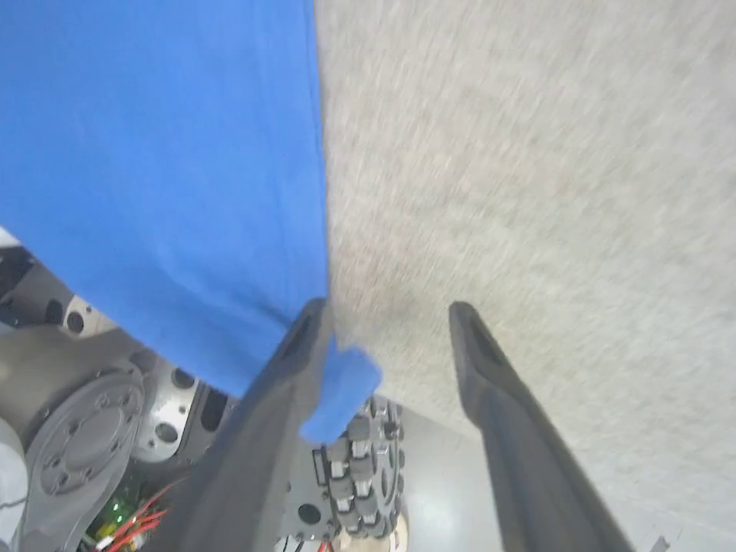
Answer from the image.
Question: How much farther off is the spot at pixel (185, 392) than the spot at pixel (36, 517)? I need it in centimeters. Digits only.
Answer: 10.5

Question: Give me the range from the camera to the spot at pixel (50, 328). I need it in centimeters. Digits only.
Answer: 33.8

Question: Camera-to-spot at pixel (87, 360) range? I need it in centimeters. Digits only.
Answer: 32.6

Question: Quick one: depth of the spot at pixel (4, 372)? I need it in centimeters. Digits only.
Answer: 29.0

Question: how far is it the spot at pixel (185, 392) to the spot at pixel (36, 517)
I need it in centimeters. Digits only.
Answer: 14.6

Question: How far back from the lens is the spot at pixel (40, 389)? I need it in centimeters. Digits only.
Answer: 29.3

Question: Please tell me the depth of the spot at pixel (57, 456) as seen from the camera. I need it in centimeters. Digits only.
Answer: 29.5

